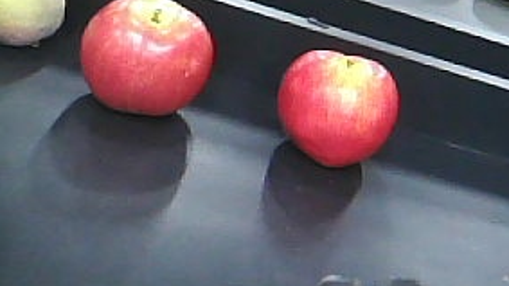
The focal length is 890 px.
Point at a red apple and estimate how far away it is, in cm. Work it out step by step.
Pixel: (146, 47)
Opposite edges: (81, 53), (213, 53)
Size in the image = 213 − 81 = 132 px
Real size ≈ 9.8 cm
Distance from the camera = focal length × real size / size in the image = 890 × 9.8 / 132 = 66.1 cm
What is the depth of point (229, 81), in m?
0.81
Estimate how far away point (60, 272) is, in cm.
51.9
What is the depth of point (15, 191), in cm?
57.3
